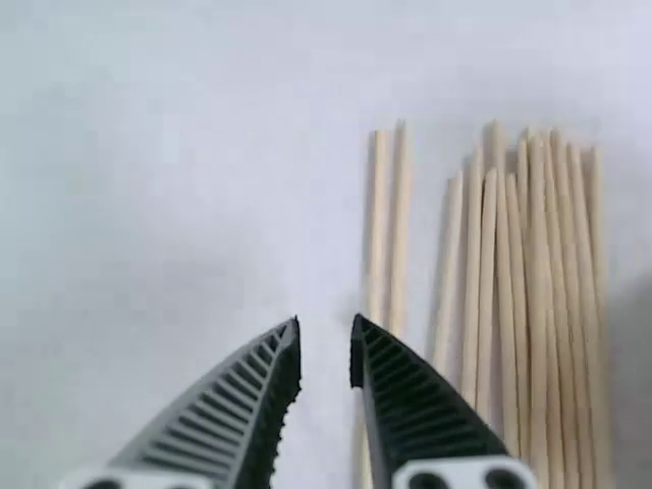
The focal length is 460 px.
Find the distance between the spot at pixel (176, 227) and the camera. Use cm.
23.2
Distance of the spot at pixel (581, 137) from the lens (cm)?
22.9
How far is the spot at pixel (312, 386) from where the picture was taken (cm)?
20.3
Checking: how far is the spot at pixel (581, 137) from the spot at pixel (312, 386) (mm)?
178
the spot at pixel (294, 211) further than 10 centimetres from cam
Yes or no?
yes
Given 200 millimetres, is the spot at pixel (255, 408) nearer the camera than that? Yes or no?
yes
